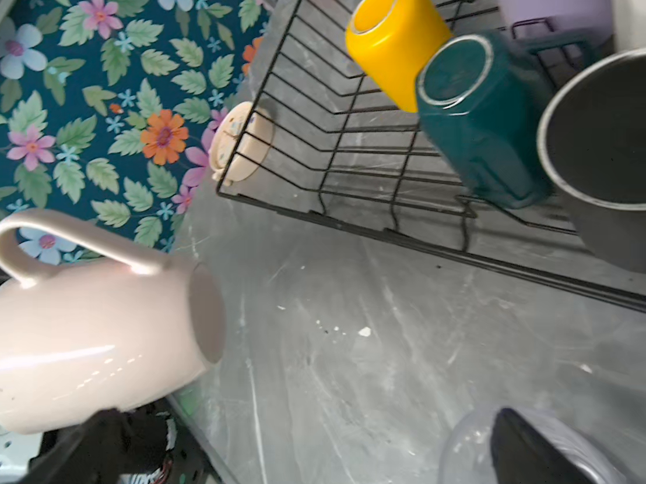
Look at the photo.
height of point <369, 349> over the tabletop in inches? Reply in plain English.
It's 0.0 inches up.
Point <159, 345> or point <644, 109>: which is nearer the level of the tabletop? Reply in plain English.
Point <644, 109> is lower.
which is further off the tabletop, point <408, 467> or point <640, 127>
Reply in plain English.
Point <640, 127> is higher.
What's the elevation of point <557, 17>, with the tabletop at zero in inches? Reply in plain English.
Its height is 2.8 inches.
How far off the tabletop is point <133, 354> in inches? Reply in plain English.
It's 9.4 inches up.
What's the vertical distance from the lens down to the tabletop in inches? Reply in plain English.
The camera is at 12.8 inches.
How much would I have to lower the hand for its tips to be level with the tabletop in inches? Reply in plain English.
I'd estimate 9.7 inches.
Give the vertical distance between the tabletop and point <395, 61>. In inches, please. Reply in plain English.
Its height is 3.8 inches.
